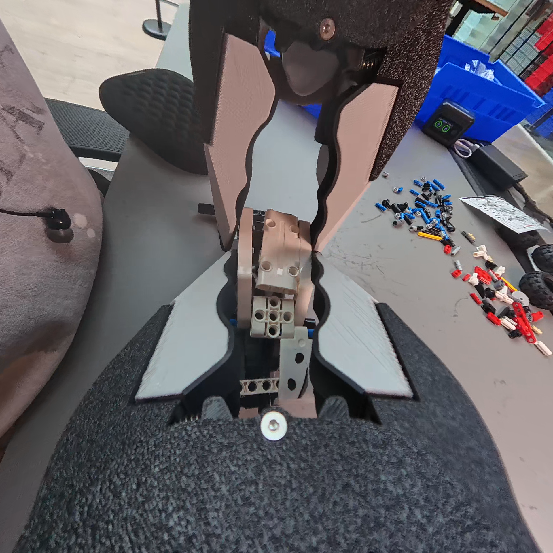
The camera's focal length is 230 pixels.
Answer this for the image: the surface at (458, 320) closer to the camera than the paper leaflet near (502, 212)? Write 1 for yes and 0 for no.
1
The surface at (523, 105) is further than the surface at (320, 88) by how much? Give it in inches. Just the number.
14.9
Estimate the real-world distance between the paper leaflet near (502, 212) and the surface at (551, 469). Give it in inches. Just the number.
14.1
